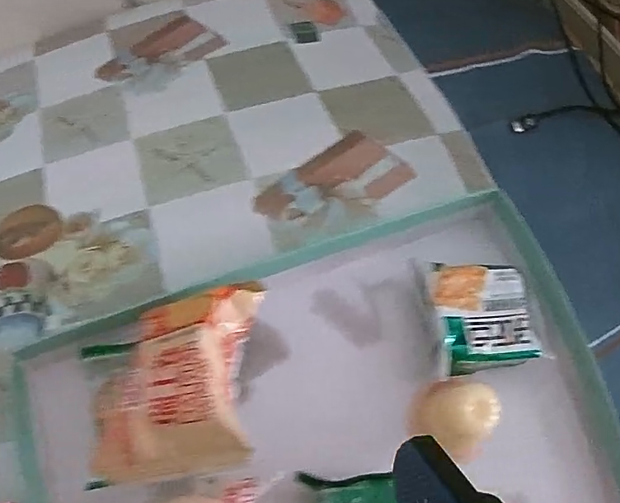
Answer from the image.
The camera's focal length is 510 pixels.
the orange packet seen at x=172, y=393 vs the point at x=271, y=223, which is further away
The point at x=271, y=223.
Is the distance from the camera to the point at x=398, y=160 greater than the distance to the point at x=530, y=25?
No.
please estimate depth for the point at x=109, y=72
35.3 cm.
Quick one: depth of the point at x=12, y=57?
36.0 cm.
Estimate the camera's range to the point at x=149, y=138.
32.3 cm.
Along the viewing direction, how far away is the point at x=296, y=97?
34.3 cm.
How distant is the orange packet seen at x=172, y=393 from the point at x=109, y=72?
28.3 cm.
